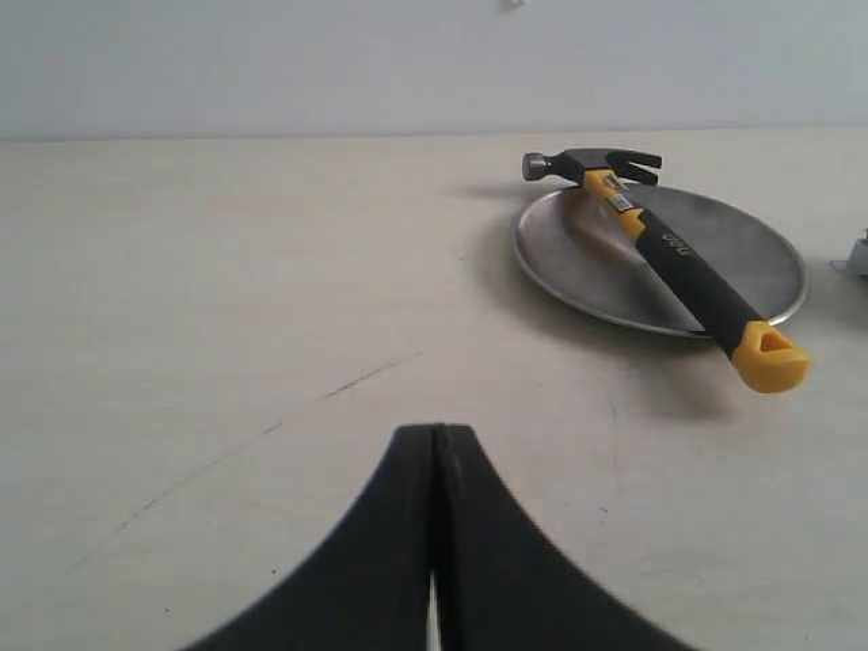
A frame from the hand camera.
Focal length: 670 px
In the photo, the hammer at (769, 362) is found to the right of the gripper.
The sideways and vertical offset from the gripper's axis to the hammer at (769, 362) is 17.1 centimetres to the right and 8.1 centimetres down.
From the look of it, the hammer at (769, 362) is 34.4 centimetres from the camera.
